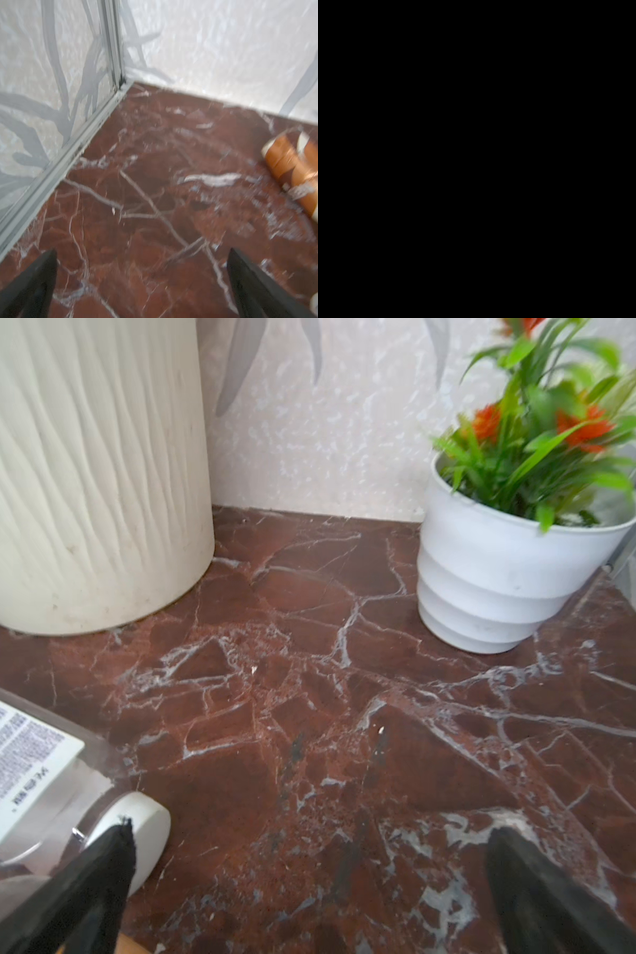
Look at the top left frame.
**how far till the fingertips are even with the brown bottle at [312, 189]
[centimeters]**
11.7 cm.

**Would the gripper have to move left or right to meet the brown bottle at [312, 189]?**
Right.

